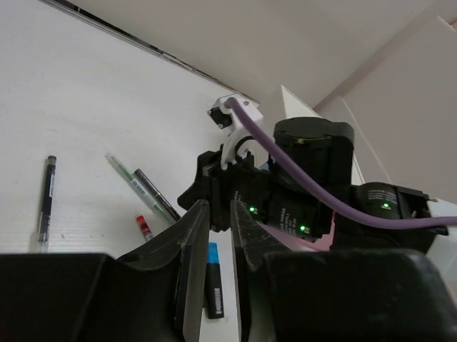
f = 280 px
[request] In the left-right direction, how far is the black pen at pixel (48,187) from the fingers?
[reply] Left: 20.3 centimetres
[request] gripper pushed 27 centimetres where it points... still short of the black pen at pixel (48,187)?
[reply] Nope
